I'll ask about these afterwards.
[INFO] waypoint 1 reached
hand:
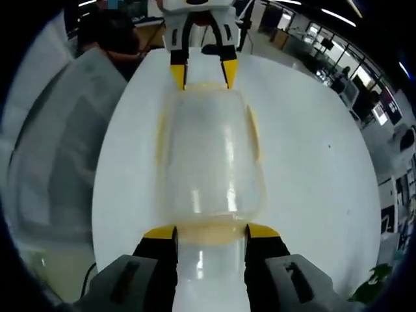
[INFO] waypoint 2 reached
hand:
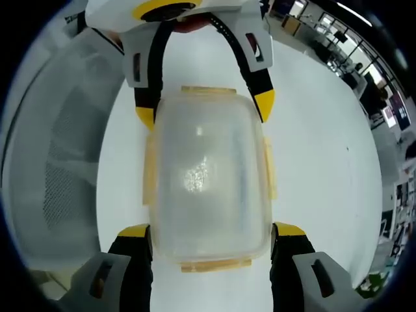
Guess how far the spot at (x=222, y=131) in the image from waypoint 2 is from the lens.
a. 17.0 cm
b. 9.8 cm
a. 17.0 cm
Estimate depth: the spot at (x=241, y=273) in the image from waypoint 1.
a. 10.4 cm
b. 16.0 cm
b. 16.0 cm
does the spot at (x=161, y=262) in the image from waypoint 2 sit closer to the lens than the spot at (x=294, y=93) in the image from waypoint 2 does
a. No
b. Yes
b. Yes
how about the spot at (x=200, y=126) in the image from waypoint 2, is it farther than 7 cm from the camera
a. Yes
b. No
a. Yes
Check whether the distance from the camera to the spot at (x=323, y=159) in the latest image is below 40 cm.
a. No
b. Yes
b. Yes
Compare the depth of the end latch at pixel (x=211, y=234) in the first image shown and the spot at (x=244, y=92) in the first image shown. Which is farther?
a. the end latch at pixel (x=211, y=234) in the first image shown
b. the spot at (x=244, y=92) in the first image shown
b. the spot at (x=244, y=92) in the first image shown
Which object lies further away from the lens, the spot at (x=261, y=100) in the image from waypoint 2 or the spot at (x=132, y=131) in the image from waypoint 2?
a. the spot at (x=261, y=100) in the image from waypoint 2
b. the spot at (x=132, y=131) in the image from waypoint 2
b. the spot at (x=132, y=131) in the image from waypoint 2
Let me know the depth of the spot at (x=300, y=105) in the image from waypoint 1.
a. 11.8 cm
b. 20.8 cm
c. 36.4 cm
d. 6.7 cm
c. 36.4 cm
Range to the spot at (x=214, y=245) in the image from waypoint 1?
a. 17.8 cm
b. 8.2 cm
a. 17.8 cm
